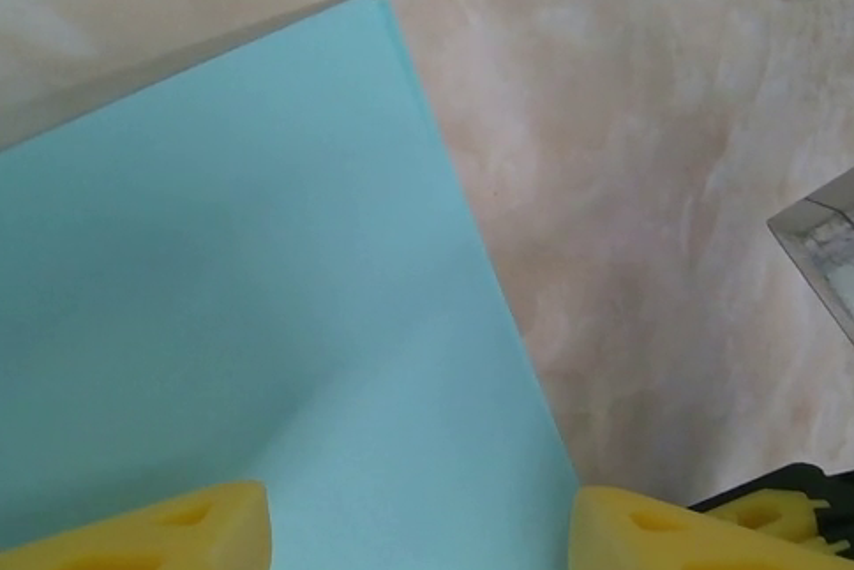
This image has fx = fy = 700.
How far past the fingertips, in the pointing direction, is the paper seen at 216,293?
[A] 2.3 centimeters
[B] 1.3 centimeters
A
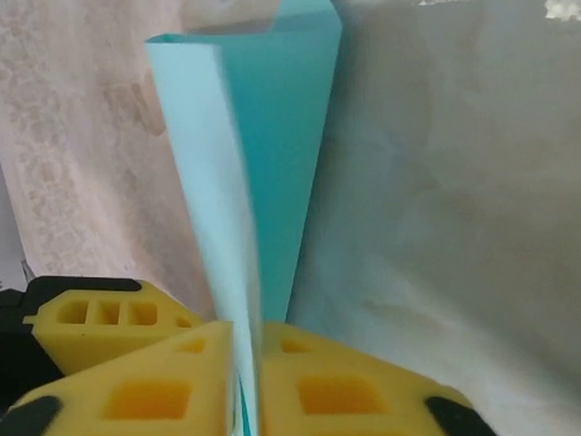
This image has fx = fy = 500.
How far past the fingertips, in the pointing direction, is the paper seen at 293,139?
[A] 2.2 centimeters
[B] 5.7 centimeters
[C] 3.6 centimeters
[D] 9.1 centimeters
C
